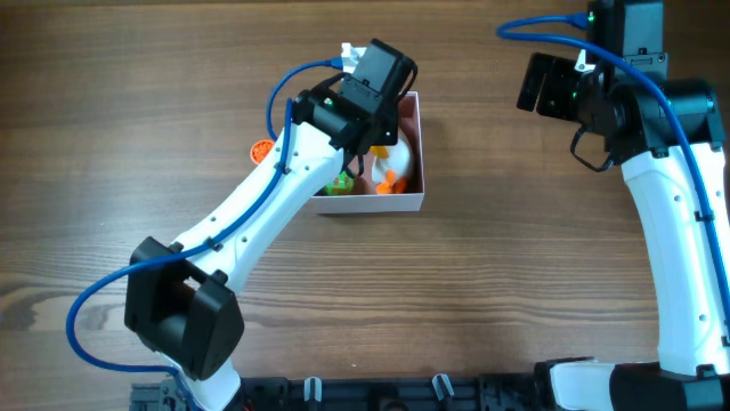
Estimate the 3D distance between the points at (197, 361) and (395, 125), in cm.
39.4
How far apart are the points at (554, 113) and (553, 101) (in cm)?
1.5
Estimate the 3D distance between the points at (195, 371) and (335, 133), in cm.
25.4
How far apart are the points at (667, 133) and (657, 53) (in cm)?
9.4
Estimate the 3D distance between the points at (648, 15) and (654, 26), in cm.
1.2
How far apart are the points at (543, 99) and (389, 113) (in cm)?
19.8
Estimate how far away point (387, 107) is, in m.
0.696
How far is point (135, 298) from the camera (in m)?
0.450
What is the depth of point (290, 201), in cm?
48.1
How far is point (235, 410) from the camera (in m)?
0.695
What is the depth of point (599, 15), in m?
0.483
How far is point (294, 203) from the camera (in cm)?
49.5
